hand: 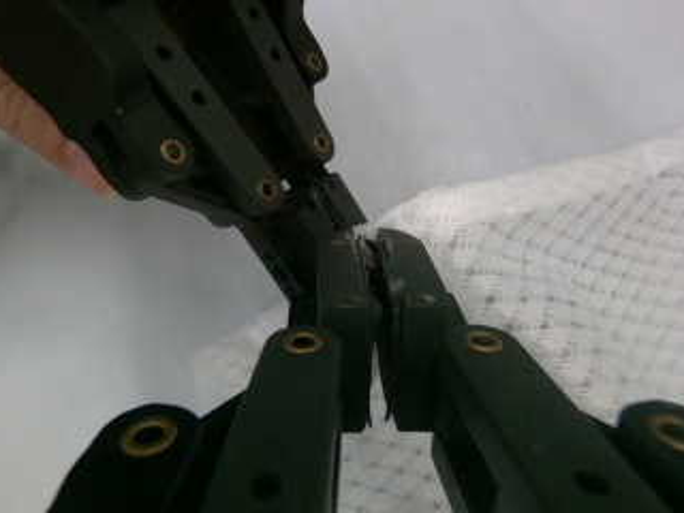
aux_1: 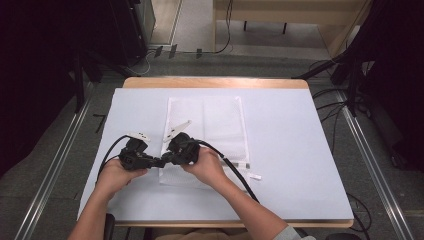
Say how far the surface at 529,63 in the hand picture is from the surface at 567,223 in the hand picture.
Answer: 8.0 centimeters.
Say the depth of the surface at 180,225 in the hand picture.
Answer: 18.9 centimeters.
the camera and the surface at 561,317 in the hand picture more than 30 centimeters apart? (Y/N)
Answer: N.
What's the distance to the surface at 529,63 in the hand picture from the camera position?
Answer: 19.9 centimeters.
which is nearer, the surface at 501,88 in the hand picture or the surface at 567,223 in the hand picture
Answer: The surface at 567,223 in the hand picture.
